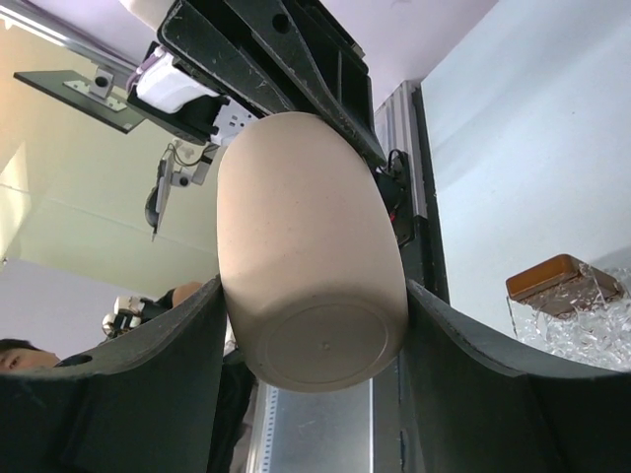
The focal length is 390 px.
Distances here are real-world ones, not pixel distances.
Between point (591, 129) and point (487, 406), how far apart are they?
461mm

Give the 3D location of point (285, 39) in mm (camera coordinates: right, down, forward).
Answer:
(-16, -92, 176)

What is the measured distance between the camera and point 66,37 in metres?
0.820

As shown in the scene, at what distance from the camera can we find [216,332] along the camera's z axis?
0.383ft

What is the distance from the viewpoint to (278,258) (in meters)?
0.111

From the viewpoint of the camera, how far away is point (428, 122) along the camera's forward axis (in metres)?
0.704

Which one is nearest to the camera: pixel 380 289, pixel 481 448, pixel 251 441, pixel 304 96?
pixel 481 448

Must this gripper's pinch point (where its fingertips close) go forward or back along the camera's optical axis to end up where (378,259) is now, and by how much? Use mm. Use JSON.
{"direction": "back", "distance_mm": 34}

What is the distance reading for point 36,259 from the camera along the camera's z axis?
7.058ft

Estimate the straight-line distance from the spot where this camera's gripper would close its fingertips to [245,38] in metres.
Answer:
0.123

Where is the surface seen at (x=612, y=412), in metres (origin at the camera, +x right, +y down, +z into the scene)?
(0.034, 0.020, 0.044)

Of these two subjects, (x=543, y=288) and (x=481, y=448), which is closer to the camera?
(x=481, y=448)

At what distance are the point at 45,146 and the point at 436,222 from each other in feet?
5.240

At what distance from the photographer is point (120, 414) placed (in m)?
0.063

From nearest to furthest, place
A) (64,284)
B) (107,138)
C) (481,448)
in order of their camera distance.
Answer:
(481,448)
(107,138)
(64,284)

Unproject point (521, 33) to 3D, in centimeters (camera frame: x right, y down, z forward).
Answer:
(29.8, -30.5, 56.5)

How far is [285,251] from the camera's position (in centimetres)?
11.2

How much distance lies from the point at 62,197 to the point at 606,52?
1992mm

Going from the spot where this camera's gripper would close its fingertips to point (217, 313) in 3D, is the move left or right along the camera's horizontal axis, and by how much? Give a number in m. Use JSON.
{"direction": "left", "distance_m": 0.030}

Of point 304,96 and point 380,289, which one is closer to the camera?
point 380,289

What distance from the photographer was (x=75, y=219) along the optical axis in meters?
1.857

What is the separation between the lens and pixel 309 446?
679mm

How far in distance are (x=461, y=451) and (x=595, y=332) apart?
340mm

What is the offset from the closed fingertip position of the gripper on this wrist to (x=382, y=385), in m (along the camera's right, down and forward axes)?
(0.093, 0.200, 0.416)

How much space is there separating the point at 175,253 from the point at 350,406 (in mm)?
1683

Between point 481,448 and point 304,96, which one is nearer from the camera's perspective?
point 481,448

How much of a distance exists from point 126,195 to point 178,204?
0.226 m
